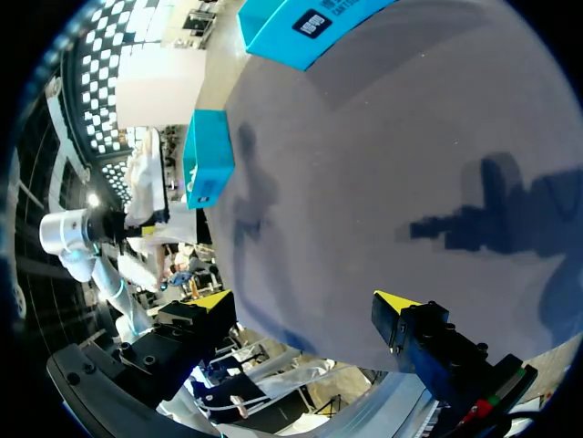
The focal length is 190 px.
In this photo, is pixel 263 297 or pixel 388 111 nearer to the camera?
pixel 388 111

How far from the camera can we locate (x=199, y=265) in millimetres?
3721

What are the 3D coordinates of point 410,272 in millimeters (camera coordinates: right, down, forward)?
(154, 70, 241)

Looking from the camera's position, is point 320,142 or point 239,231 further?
point 239,231

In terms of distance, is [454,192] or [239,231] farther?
[239,231]

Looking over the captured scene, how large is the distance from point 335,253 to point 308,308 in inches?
7.24

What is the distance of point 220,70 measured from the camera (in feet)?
9.003

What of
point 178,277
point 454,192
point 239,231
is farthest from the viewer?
point 178,277

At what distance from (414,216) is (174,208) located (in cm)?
169.6

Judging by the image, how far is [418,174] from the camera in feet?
0.700

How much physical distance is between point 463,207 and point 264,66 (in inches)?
23.56

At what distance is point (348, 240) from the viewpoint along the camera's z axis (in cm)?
31.9

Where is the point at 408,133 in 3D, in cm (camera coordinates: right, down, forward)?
(14.0, -12.2, 21.0)

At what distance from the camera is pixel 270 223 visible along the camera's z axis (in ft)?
1.631

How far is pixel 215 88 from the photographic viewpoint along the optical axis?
298.8 cm

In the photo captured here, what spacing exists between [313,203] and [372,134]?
0.170 metres

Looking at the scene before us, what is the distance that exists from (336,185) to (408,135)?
14.8 centimetres

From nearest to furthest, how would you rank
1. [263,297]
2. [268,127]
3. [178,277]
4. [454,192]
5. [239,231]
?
[454,192], [268,127], [263,297], [239,231], [178,277]

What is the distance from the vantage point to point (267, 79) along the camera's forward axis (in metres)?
0.417

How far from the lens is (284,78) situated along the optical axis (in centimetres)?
36.5

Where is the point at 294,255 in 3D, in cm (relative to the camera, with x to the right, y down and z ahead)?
(-2.2, 7.1, 43.8)

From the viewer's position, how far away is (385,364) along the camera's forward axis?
0.924 feet

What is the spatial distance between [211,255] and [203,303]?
468.7 centimetres
